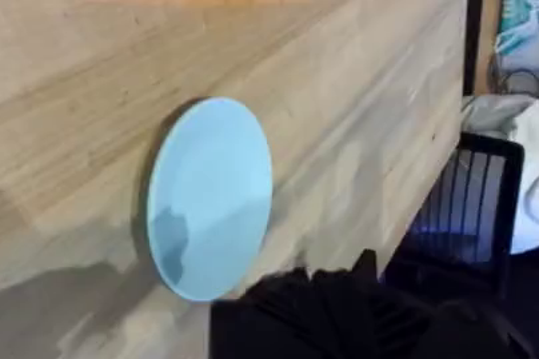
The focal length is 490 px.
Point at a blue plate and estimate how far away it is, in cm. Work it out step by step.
Location: (210, 182)
Opposite edges: (196, 300), (222, 98)
Size in the image = √((222 - 196)² + (300 - 98)²) = 204 px
True size ≈ 11.3 cm
Distance = focal length × true size / size in the image = 490 × 11.3 / 204 = 27.1 cm
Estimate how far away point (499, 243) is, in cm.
122.4
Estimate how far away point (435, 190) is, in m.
1.32
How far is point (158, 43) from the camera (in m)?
0.23
